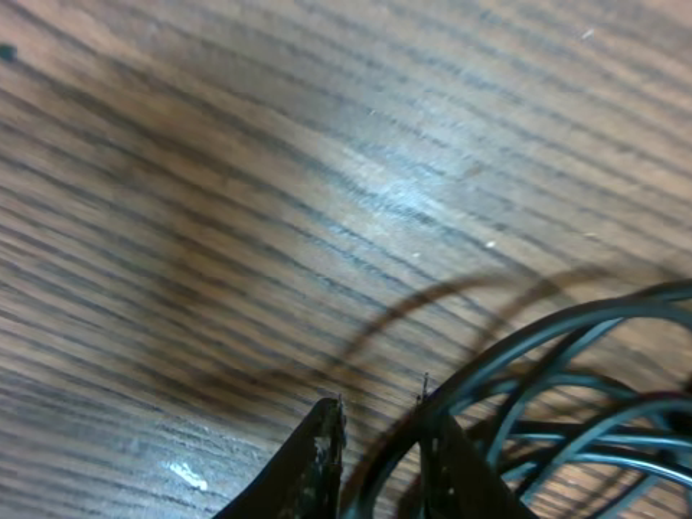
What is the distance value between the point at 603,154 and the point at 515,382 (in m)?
0.07

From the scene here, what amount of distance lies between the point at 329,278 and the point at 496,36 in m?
0.07

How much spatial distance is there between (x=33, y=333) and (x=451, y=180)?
9.7 cm

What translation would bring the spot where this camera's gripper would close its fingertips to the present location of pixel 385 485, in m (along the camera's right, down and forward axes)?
(0.003, 0.024, 0.024)

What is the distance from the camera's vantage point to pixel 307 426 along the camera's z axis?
0.08 metres

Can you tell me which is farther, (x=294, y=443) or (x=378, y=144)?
(x=378, y=144)

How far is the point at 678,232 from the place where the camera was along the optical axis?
0.12 m

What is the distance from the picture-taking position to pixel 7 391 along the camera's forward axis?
0.339 ft

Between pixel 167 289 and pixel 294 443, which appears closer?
pixel 294 443

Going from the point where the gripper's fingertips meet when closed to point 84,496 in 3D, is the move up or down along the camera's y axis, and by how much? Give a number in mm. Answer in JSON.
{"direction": "down", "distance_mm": 19}

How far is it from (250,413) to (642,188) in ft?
0.39

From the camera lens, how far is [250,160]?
0.345 ft

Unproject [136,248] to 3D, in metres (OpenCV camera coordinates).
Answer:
(-0.044, -0.002, 0.104)

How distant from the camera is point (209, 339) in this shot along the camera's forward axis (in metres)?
0.11

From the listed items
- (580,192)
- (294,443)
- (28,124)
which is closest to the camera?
(294,443)

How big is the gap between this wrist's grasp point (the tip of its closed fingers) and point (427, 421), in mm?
23

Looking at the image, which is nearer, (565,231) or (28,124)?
(28,124)

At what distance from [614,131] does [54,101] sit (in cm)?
13.1

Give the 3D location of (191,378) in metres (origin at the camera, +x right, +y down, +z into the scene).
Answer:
(-0.035, 0.027, 0.108)

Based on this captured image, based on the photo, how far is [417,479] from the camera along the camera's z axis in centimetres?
12.0

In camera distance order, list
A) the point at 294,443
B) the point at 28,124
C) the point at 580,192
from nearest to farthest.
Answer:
the point at 294,443 → the point at 28,124 → the point at 580,192

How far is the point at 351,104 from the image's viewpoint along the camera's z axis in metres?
0.11

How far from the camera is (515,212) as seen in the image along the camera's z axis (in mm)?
116

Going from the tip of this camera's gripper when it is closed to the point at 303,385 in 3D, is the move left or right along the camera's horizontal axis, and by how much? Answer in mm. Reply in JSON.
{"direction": "left", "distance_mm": 18}

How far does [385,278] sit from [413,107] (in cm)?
4.1

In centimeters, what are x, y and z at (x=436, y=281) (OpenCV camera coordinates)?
(2.2, 0.6, 11.5)

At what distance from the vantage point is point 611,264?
0.12 m
